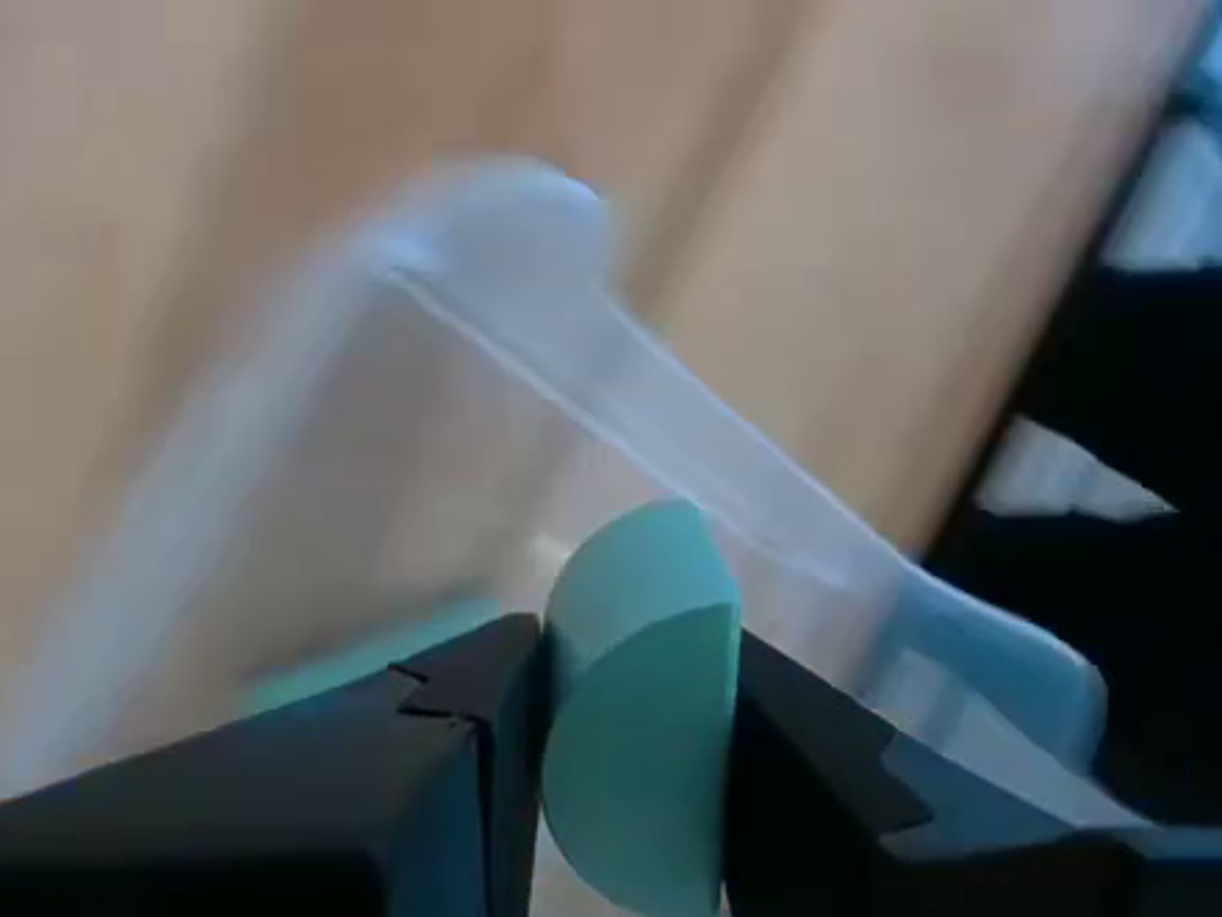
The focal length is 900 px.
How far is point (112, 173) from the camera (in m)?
0.147
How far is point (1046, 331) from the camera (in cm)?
28.3
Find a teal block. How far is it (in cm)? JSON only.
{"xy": [638, 705], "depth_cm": 8.2}
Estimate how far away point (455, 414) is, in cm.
19.0
